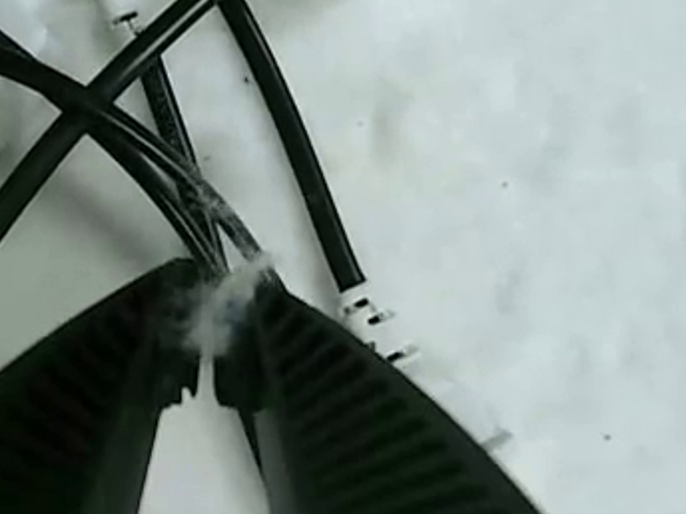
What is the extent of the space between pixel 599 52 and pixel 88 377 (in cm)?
12.2

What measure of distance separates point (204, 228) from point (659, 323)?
0.087 m

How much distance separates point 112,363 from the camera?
0.113 metres

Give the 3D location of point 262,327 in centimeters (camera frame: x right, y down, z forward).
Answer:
(-1.1, 1.0, 12.7)

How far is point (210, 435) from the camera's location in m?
0.175

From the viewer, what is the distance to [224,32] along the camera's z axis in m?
0.178

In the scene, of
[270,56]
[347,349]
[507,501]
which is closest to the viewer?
[507,501]

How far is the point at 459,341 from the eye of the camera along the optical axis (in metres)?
0.178

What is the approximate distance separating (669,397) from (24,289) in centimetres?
12.3

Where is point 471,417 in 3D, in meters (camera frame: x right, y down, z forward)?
(0.023, 0.029, 0.174)

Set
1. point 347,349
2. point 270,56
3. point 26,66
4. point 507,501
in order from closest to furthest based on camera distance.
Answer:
point 507,501, point 347,349, point 26,66, point 270,56

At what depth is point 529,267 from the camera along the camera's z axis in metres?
0.179

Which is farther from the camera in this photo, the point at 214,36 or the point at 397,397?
the point at 214,36

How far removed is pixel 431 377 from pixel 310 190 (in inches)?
1.64

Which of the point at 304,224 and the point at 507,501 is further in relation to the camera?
the point at 304,224

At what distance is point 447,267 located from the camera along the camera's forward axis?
0.178 meters

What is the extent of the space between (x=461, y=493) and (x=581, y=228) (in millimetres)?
96

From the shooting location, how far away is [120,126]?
0.152 metres

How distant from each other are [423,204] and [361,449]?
85mm

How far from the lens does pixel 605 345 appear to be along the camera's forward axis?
0.179 metres

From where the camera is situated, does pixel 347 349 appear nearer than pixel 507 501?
No

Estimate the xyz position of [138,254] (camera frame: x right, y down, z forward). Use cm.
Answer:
(-4.0, 0.0, 17.5)

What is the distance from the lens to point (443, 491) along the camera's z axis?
0.312 ft
